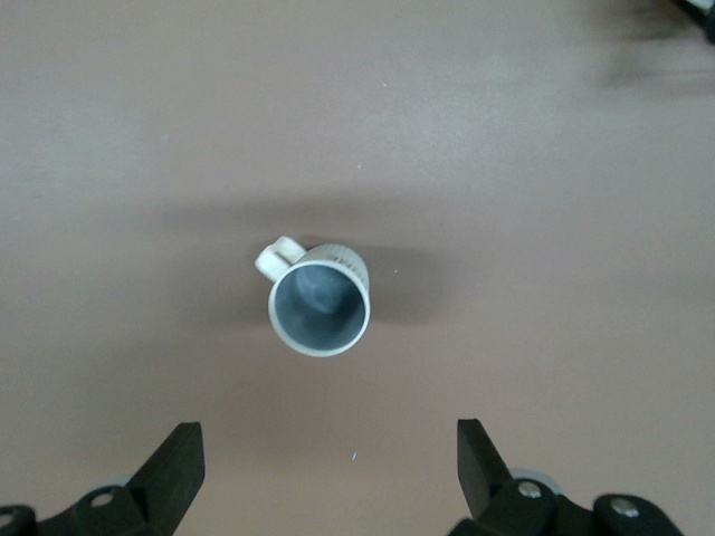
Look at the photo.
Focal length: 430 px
lateral correction for the white cup - left by 1.1 inches
